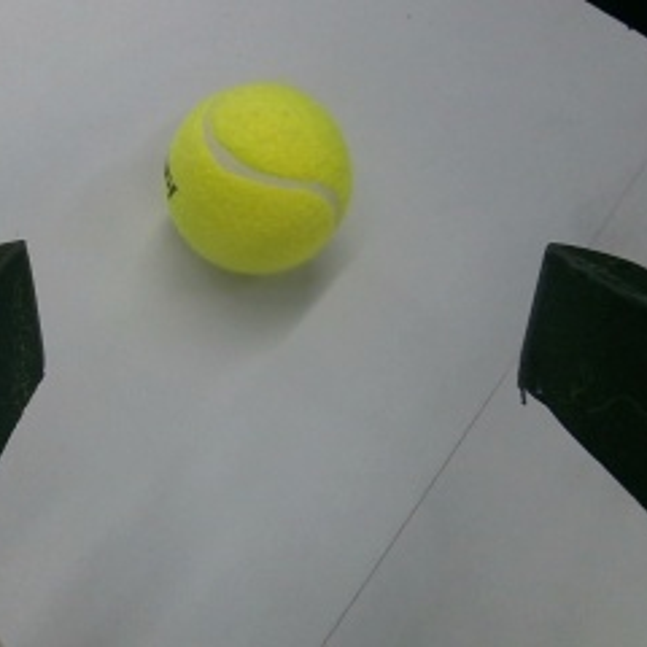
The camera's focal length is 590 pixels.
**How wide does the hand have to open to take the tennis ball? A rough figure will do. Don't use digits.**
six centimetres

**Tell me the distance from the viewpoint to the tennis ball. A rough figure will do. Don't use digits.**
eighteen centimetres

